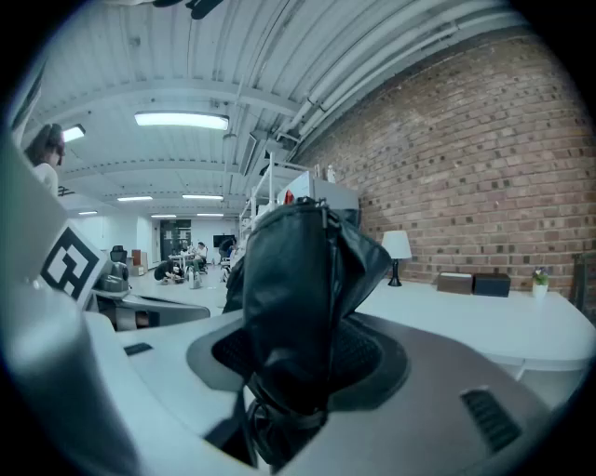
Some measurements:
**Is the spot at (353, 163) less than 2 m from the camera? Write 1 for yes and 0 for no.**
1

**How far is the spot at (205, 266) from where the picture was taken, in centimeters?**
about 421.6 cm

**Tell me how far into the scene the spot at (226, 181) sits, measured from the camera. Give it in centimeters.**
about 343.8 cm

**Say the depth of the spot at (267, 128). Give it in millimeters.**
about 1947 mm

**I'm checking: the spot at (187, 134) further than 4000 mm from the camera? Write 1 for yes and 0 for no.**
0

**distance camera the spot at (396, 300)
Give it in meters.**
about 0.618 m

